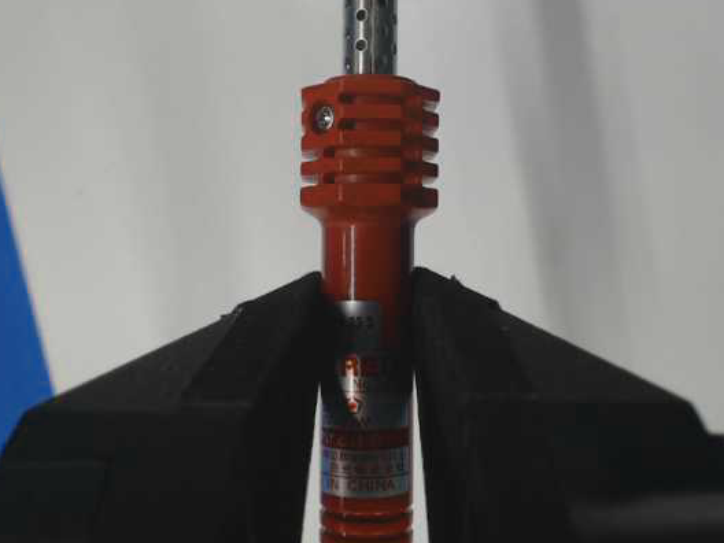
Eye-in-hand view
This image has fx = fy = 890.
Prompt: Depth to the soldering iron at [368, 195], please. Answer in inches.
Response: 5.8 inches.

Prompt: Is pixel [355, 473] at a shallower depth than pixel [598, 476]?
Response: Nope.

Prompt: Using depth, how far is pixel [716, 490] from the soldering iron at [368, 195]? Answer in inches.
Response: 3.4 inches.

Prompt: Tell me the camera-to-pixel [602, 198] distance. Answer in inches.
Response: 9.8 inches.

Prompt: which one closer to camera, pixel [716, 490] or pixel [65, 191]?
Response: Pixel [716, 490].

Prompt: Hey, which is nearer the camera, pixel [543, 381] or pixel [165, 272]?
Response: Pixel [543, 381].

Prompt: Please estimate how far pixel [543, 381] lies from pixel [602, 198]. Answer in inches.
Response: 6.6 inches.

